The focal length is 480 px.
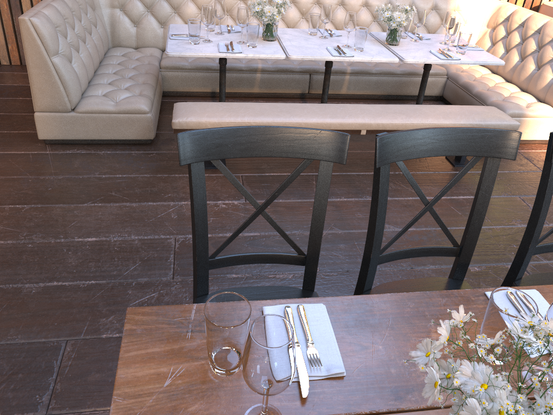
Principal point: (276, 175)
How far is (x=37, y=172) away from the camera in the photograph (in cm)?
297

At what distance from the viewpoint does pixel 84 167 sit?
10.0 ft

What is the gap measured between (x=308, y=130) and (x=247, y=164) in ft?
6.34

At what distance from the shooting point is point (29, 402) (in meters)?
1.66

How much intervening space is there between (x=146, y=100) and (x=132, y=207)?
36.2 inches

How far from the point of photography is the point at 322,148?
4.48 feet

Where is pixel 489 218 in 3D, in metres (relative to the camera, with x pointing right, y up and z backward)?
(1.29, -0.26, -2.89)

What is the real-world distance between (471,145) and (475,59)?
91.4 inches

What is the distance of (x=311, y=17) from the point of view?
12.0 ft

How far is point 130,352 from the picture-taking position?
100 cm

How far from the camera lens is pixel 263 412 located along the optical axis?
0.87 meters

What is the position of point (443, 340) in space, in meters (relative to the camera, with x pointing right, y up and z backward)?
(0.27, -0.27, -0.78)

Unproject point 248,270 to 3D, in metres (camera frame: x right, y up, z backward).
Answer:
(-0.14, -0.47, -2.33)

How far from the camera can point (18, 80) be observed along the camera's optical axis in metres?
4.30

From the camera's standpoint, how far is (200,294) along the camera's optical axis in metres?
1.53

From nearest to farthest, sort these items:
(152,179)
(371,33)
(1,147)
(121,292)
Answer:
(121,292) < (152,179) < (1,147) < (371,33)

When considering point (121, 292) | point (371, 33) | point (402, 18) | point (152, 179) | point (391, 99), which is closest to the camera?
point (121, 292)

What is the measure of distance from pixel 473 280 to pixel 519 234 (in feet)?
1.95

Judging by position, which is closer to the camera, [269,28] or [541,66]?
[269,28]

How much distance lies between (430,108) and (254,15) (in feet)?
4.58

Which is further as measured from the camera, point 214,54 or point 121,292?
point 214,54

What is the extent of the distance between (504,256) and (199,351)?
209cm

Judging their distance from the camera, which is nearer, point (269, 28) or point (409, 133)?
point (409, 133)
